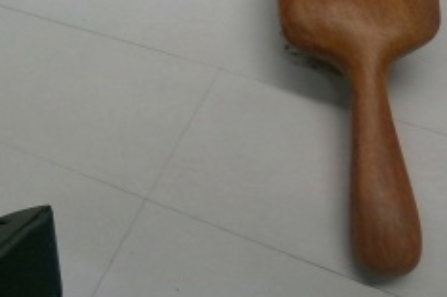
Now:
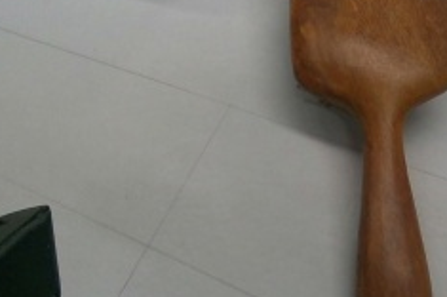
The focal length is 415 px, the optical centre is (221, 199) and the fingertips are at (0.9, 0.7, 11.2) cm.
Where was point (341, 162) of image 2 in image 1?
[329, 118]
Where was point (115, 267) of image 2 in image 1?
[114, 220]
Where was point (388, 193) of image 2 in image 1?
[375, 135]
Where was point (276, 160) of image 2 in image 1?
[267, 117]
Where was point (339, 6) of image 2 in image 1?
out of view
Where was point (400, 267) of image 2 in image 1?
[390, 200]
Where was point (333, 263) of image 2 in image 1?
[326, 207]
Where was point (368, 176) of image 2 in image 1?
[355, 123]
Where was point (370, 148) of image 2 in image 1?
[357, 97]
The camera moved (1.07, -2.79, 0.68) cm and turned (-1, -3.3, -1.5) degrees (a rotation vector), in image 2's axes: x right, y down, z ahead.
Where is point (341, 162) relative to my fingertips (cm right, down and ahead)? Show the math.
Same point in image 1: (329, 118)
Lens distortion: small
Without the rotation = (329, 118) rotated by (1, 3.3, 1.5) degrees = (358, 112)
Disparity in y = 112 - 162 = -50 px
Pixels from centre = 112 - 199 = -87 px
Depth = (focal length · move down - pixels from centre · move ahead) / disparity = (415 · (-2.79) - (-87) · 0.68) / (-50) = (-1157.85 - (-59.16)) / (-50) = -1098.69 / (-50) = 22.0 cm
Right of the camera = (x - centre x) · depth / focal length = (341 - 221) · 22.0 / 415 = 6.4 cm
Down from the camera = (y - centre y) · depth / focal length = (162 - 199) · 22.0 / 415 = -2.0 cm
Offset = (right, down, depth) - fingertips = (6.4, -2.0, 22.0) - (0.9, 0.7, 11.2) = (5.5, -2.7, 10.8) cm
Is that point where the fingertips would close? no
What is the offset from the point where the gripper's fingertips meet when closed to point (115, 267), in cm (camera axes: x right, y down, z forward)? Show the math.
Same point in image 1: (114, 220)
Lens distortion: small
Without the rotation = (114, 220) rotated by (1, 3.3, 1.5) degrees = (139, 210)
Disparity in y = 210 - 267 = -57 px
Pixels from centre = 210 - 199 = 11 px
Depth = (focal length · move down - pixels from centre · move ahead) / disparity = (415 · (-2.79) - 11 · 0.68) / (-57) = (-1157.85 - 7.48) / (-57) = -1165.33 / (-57) = 20.4 cm
Right of the camera = (x - centre x) · depth / focal length = (115 - 221) · 20.4 / 415 = -5.2 cm
Down from the camera = (y - centre y) · depth / focal length = (267 - 199) · 20.4 / 415 = 3.3 cm
Offset = (right, down, depth) - fingertips = (-5.2, 3.3, 20.4) - (0.9, 0.7, 11.2) = (-6.1, 2.6, 9.2) cm
Is that point where the fingertips would close? no
